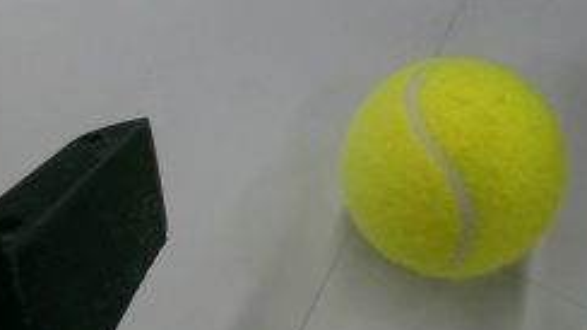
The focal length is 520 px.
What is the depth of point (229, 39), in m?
0.223
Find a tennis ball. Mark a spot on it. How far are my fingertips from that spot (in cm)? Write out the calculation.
Where the fingertips would meet: at (380, 167), depth ≈ 10.8 cm
Tennis ball: at (453, 160), depth ≈ 13.1 cm
Forward = object depth - fingertip depth = 13.1 - 10.8 = 2.3 cm
Right of the fingertips ≈ 1.9 cm
Down from the fingertips ≈ -0.3 cm
Distance = √(forward² + right² + down²) = √(2.3² + 1.9² + (-0.3)²) = 3.0 cm
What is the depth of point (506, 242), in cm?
13.9
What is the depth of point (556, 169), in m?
0.143
